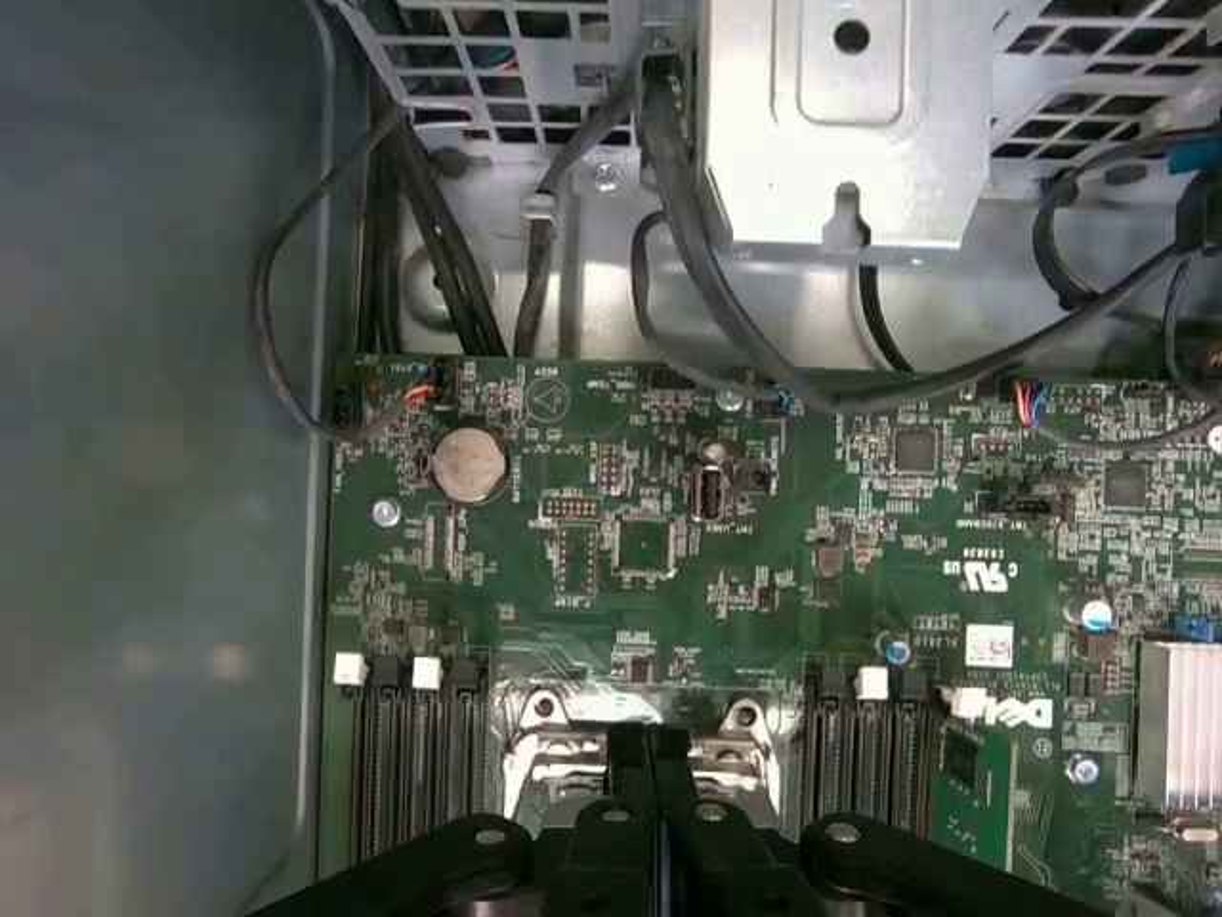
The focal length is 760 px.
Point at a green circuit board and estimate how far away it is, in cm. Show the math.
Position in the image: (617, 533)
Edges: (327, 611), (1138, 645)
Size in the image = √((1138 − 327)² + (645 − 611)²) = 812 px
Physical size ≈ 22.5 cm
Distance = focal length × physical size / size in the image = 760 × 22.5 / 812 = 21.1 cm
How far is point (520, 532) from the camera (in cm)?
21.1
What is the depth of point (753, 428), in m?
0.210
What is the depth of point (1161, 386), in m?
0.207
